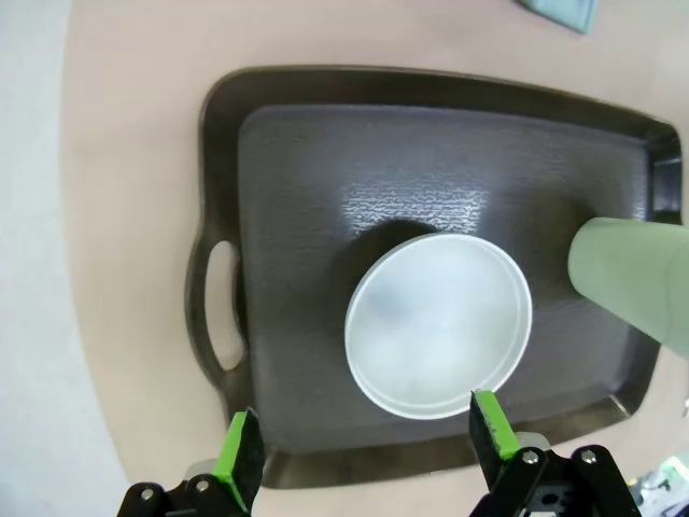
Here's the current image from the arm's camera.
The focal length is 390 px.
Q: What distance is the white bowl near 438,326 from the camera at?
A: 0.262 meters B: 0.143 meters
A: A
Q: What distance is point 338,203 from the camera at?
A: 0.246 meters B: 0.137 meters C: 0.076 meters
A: A
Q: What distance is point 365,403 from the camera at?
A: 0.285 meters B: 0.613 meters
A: A
